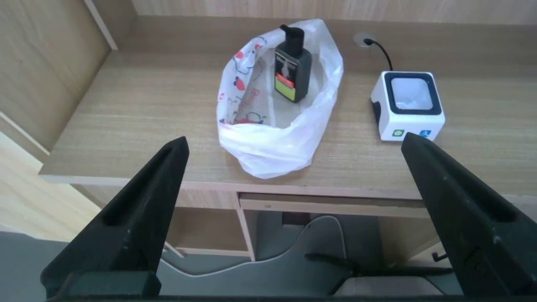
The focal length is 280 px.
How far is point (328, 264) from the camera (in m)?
1.05
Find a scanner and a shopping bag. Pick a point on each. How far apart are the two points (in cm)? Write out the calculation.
Scanner: at (406, 106), depth ≈ 46.3 cm
Shopping bag: at (268, 133), depth ≈ 39.0 cm
Offset in the image plane ≈ 23.5 cm
Depth offset = 46.3 - 39.0 = 7.3 cm
Distance = √(offset in the image plane² + depth offset²) = √(23.5² + 7.3²) = 24.6 cm
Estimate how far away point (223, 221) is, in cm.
102.4
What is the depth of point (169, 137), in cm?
49.7
